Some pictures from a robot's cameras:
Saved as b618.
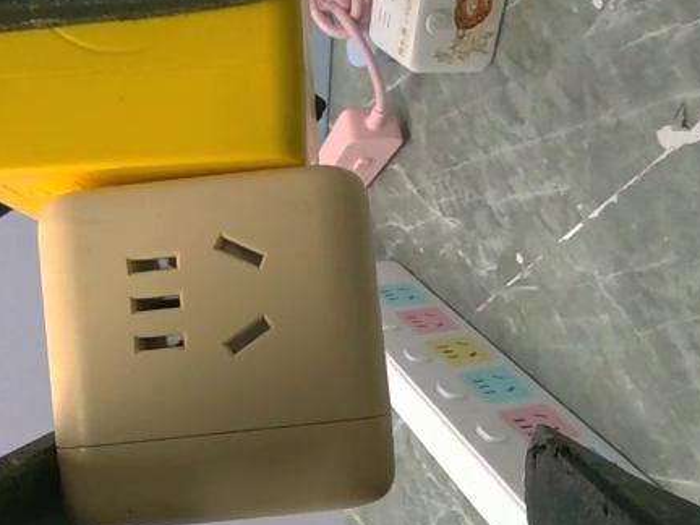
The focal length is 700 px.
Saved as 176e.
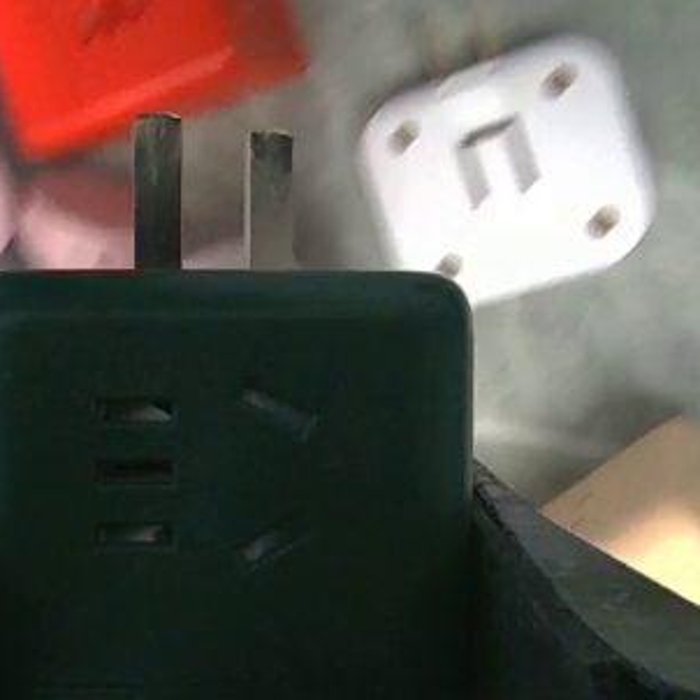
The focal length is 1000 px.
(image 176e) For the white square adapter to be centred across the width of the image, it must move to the left.
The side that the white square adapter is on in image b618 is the left.
